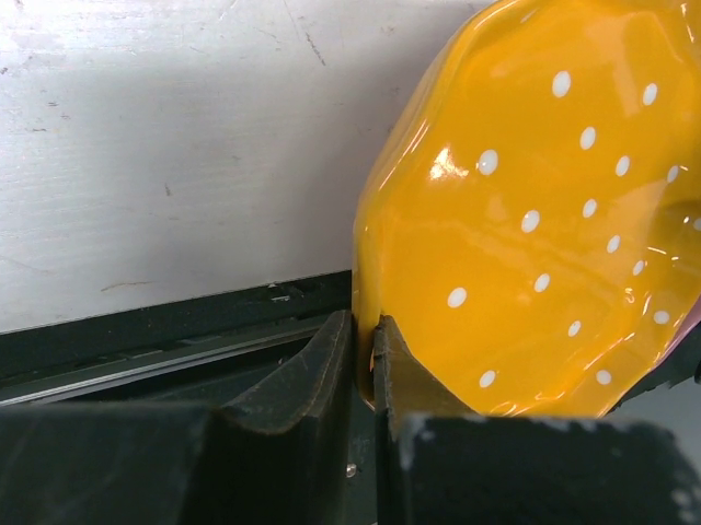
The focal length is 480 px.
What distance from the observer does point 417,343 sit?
6.33 inches

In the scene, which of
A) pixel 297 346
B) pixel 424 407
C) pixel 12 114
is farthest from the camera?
pixel 297 346

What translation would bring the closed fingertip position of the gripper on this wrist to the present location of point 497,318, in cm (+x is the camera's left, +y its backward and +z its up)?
(-5.1, -2.6, -0.3)

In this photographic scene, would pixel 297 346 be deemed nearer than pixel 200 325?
No

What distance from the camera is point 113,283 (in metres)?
0.168

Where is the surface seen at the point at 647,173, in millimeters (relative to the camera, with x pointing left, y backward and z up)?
(-122, -186, 37)

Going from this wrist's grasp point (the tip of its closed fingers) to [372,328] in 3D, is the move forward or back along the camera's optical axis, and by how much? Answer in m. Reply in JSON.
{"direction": "back", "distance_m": 0.020}

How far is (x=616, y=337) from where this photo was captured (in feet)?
0.713

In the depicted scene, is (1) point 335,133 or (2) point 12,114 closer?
(2) point 12,114

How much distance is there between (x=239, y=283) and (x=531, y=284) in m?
0.113

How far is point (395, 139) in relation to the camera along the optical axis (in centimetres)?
12.5

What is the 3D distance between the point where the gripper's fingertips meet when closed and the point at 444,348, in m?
0.036

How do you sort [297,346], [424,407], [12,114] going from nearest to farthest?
[424,407] → [12,114] → [297,346]

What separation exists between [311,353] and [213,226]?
0.087 metres

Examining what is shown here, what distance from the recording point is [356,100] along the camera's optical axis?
179mm

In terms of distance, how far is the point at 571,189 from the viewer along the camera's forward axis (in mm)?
168

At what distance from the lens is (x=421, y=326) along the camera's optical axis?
0.158m

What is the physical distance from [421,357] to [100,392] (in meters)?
0.121

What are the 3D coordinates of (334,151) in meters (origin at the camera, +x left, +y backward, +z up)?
(0.006, -0.183, 0.043)

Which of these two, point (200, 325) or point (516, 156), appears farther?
point (200, 325)

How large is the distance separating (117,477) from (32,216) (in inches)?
5.79

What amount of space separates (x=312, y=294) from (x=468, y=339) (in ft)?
0.229

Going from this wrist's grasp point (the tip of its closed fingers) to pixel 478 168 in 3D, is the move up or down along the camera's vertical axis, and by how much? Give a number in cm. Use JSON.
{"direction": "up", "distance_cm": 4.8}

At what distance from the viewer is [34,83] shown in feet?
0.454

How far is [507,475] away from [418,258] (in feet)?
0.388

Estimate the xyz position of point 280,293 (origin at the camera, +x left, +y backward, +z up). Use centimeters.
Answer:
(2.8, -19.9, -1.3)

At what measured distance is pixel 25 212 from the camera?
0.490 feet
